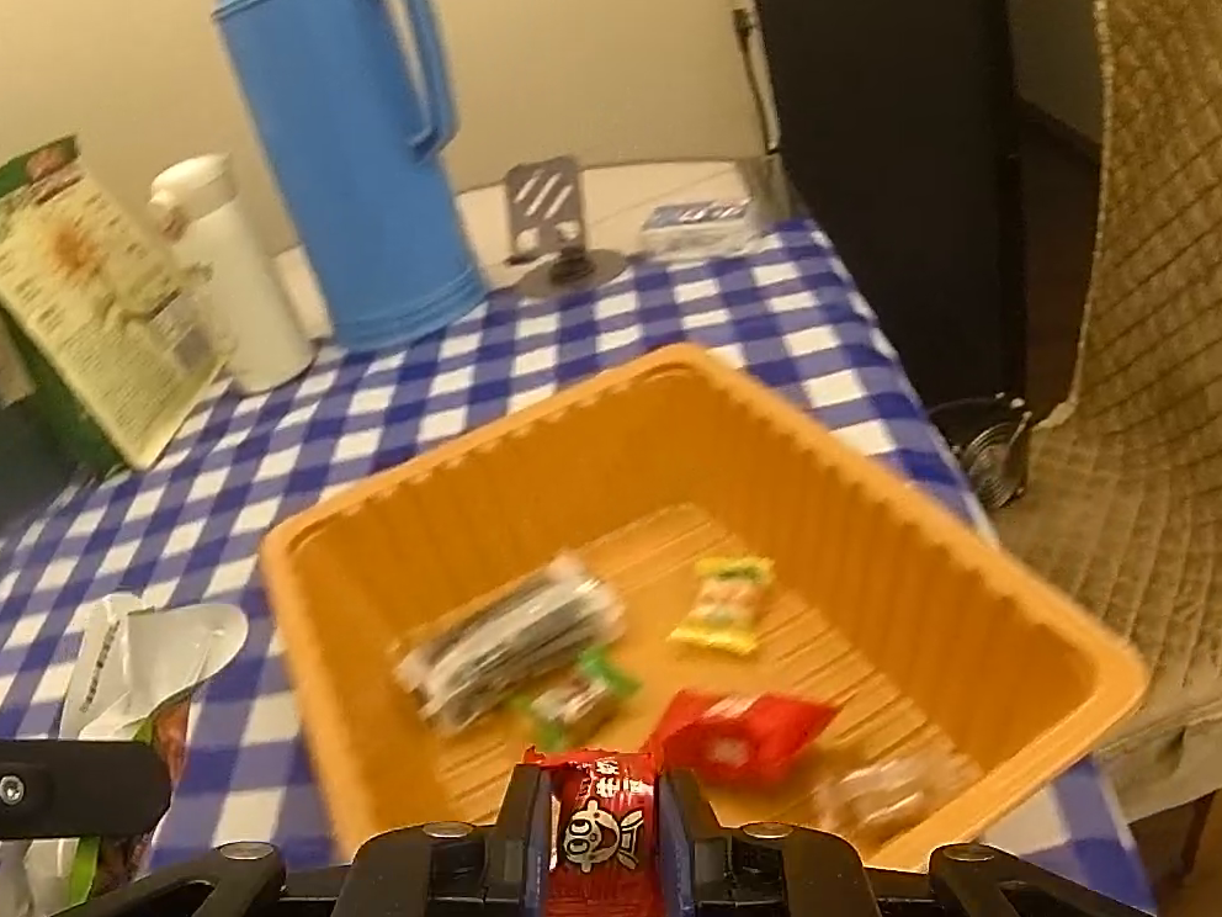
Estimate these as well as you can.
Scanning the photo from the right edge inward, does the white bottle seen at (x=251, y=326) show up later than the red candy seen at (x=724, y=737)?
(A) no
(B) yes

(B) yes

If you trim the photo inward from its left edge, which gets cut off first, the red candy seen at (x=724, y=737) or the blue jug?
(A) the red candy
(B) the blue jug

(B) the blue jug

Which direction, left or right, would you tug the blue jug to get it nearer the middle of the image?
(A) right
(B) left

(A) right

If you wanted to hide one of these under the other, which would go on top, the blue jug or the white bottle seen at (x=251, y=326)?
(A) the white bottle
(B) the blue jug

(B) the blue jug

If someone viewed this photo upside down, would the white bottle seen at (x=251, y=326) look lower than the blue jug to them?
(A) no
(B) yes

(A) no

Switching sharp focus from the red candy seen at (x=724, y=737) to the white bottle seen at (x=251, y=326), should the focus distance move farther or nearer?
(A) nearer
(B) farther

(B) farther

